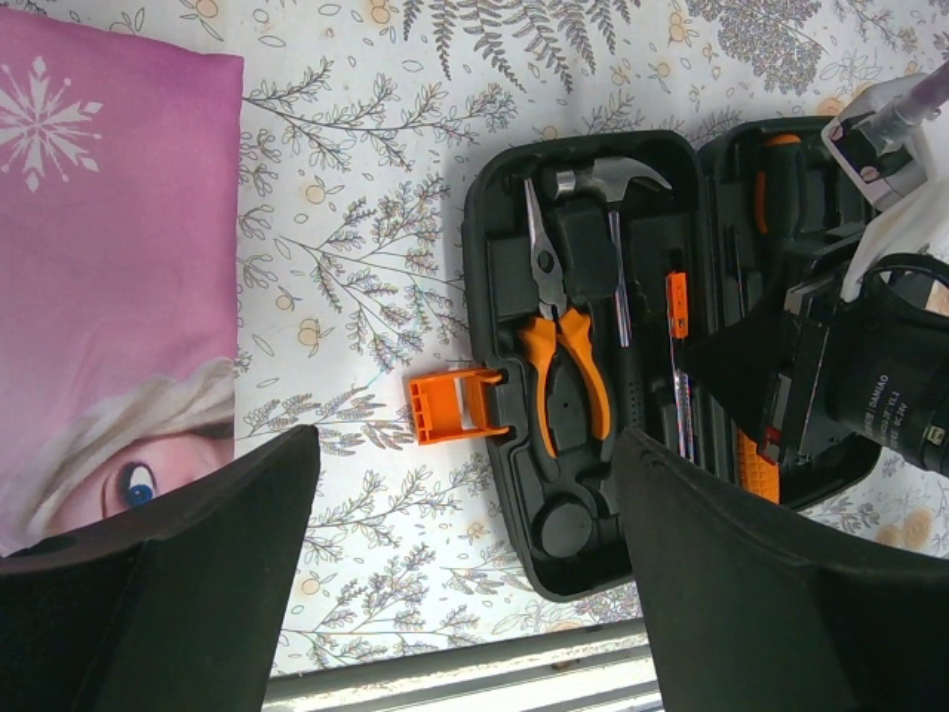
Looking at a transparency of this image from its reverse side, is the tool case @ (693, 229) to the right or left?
Left

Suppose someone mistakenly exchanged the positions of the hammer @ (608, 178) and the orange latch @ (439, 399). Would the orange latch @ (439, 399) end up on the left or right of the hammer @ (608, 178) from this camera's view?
Right

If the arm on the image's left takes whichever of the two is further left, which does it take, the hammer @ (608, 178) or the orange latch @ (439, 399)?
The orange latch

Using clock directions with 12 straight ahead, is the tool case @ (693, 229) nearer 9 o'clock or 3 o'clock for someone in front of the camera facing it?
9 o'clock

